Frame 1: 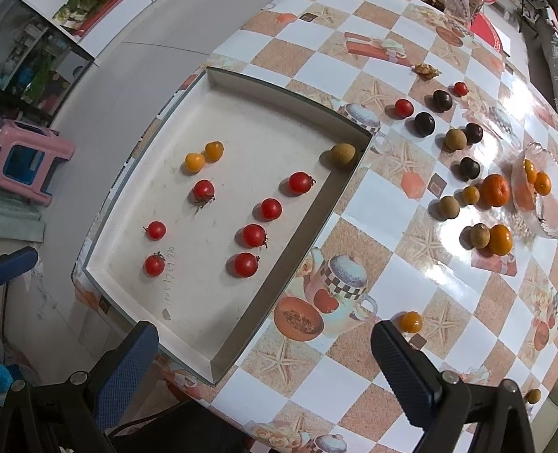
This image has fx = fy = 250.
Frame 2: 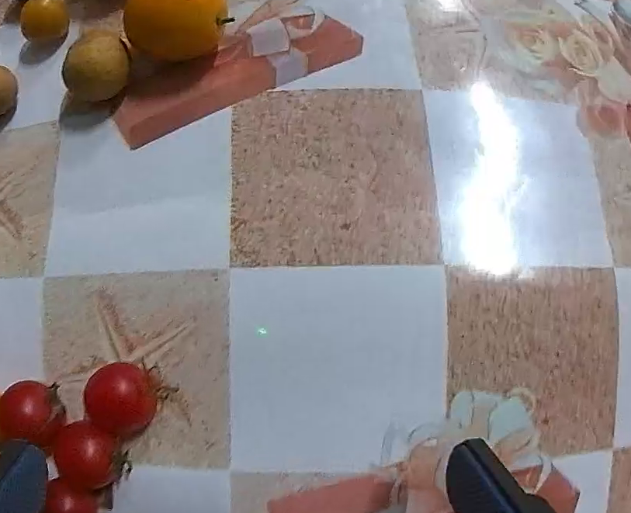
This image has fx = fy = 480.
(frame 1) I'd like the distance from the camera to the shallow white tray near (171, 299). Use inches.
9.9
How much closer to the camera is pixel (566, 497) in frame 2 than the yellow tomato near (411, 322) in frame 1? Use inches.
3.3
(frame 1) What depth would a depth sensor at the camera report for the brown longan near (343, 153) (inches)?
9.4
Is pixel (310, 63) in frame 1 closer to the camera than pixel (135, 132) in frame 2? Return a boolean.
False
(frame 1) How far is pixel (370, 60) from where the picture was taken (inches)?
10.9
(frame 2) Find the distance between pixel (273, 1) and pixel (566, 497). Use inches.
8.3
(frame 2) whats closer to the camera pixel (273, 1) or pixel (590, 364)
pixel (590, 364)
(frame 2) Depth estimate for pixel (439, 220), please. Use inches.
5.9
